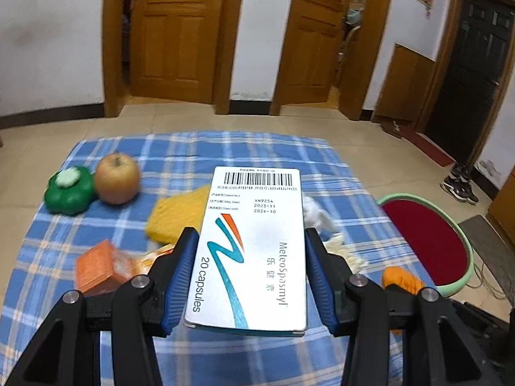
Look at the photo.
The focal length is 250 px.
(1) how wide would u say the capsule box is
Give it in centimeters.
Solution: 4.6 centimeters.
